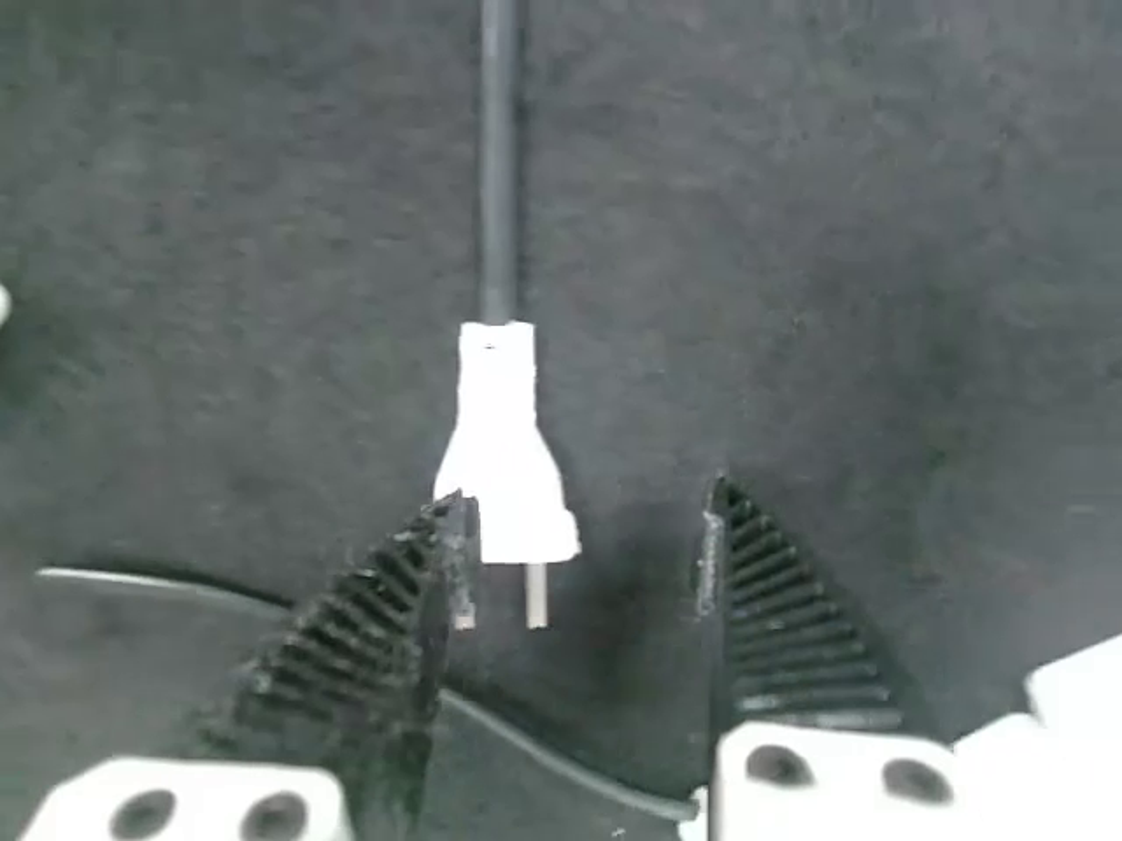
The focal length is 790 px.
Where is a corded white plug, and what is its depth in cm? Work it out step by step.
Pixel: (500, 463)
Endpoints: (435, 489), (554, 464)
Size in the image = sqrt((554 - 435)^2 + (489 - 464)^2) = 122 px
Real size ≈ 2.1 cm
Depth = focal length * real size / size in the image = 790 * 2.1 / 122 = 13.6 cm
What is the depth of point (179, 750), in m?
0.081
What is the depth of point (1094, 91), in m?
0.121
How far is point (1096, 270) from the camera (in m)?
0.132
